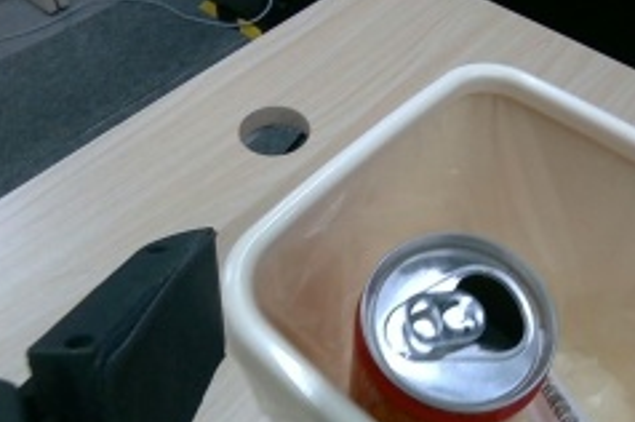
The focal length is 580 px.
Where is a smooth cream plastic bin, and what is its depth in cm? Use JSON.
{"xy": [494, 161], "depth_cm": 26.2}
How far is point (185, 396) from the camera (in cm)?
8.4
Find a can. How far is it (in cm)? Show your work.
Position in the image: (454, 319)
Edges: (373, 275), (525, 405)
Size in the image = sqrt((525 - 373)^2 + (405 - 275)^2) = 200 px
True size ≈ 5.3 cm
Distance from the camera = focal length * true size / size in the image = 580 * 5.3 / 200 = 15.4 cm
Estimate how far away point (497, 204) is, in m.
0.28
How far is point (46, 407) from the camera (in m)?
0.06
